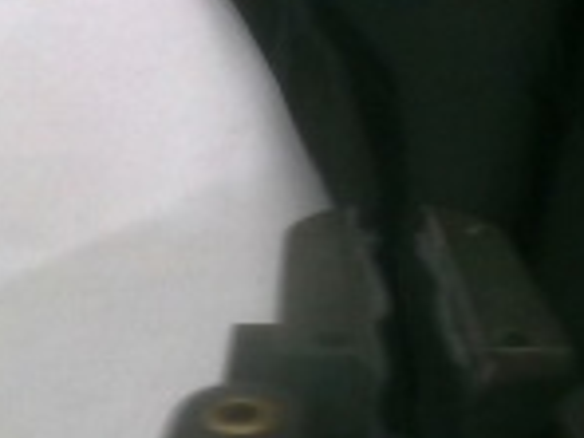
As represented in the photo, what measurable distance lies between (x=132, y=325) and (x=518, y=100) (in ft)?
0.226

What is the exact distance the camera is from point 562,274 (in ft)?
0.408

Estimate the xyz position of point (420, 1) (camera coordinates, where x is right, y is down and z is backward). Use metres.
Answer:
(0.022, -0.038, -0.149)

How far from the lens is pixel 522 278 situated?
0.086m

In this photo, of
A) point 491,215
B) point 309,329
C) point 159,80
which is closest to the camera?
point 309,329

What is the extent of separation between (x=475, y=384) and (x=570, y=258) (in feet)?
0.191

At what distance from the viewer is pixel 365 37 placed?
14.3cm

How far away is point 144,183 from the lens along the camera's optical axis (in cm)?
13.5

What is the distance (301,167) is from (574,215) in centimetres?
4.3

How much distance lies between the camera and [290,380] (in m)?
0.076

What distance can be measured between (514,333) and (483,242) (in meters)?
0.018

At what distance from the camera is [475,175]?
0.410 ft

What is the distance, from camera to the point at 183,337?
0.411ft

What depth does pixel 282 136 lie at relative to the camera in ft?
0.448

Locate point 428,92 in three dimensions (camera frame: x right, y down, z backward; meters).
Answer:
(0.022, -0.020, -0.135)

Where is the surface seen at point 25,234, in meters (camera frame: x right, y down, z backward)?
(-0.039, 0.002, -0.128)

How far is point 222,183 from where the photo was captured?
0.137 m

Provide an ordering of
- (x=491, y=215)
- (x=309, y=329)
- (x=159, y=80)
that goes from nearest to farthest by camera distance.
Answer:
(x=309, y=329)
(x=491, y=215)
(x=159, y=80)

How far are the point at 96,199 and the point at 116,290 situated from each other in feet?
0.050

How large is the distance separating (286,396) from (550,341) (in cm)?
2.4

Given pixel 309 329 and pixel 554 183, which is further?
pixel 554 183

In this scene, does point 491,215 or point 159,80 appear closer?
point 491,215
